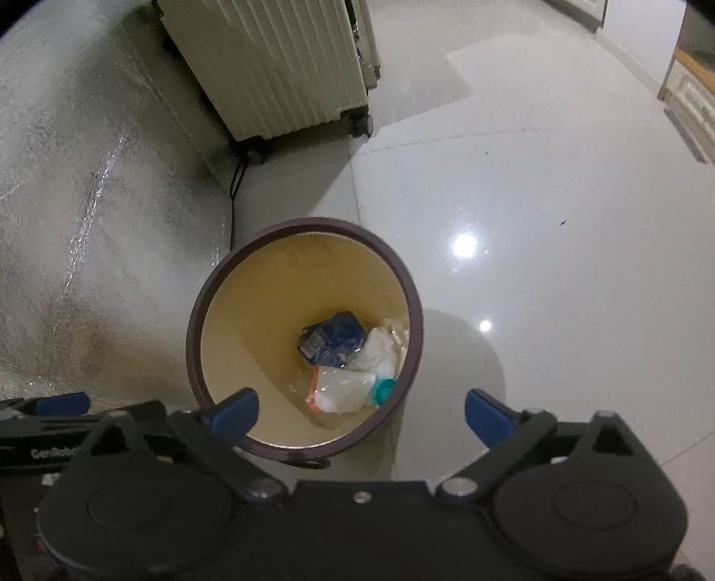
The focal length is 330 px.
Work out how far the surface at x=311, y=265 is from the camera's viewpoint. 421 millimeters.
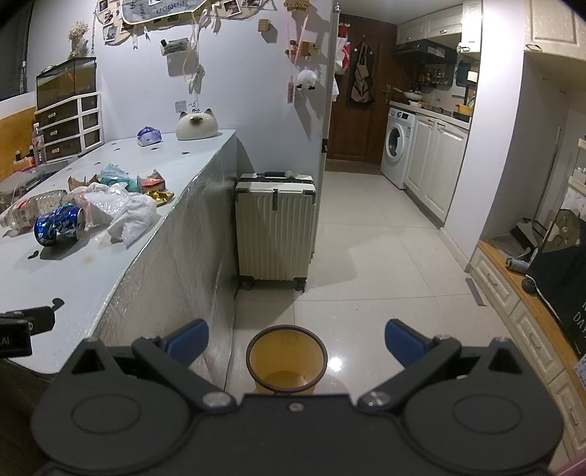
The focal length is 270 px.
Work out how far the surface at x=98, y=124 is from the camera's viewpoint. 997 millimeters.
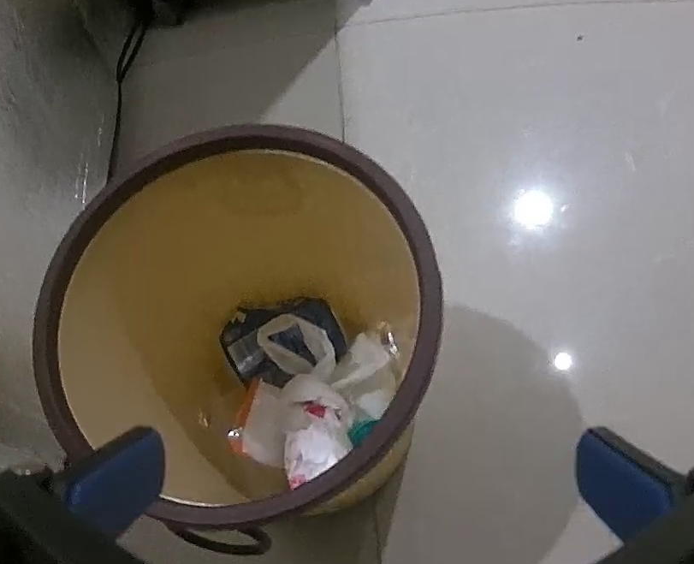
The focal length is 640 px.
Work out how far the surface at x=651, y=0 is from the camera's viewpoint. 753 millimeters.
